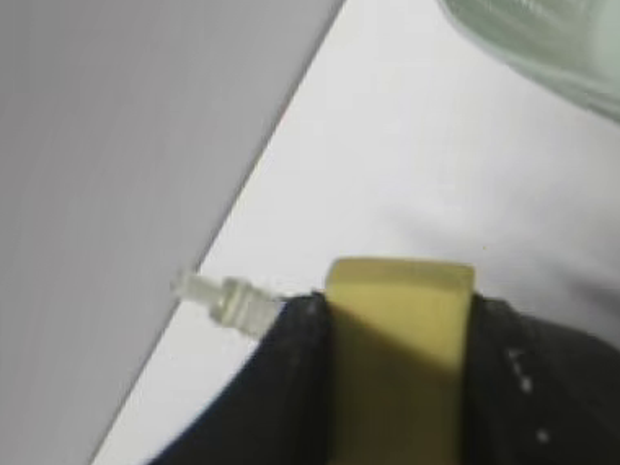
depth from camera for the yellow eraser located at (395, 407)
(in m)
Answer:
I'd say 0.109 meters.
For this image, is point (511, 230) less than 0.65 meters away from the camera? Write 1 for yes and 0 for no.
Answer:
1
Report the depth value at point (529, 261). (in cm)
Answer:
27.9 centimeters, roughly.
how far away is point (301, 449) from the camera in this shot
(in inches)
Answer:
Looks like 3.5 inches.
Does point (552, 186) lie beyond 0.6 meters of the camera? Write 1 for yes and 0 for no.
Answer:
0
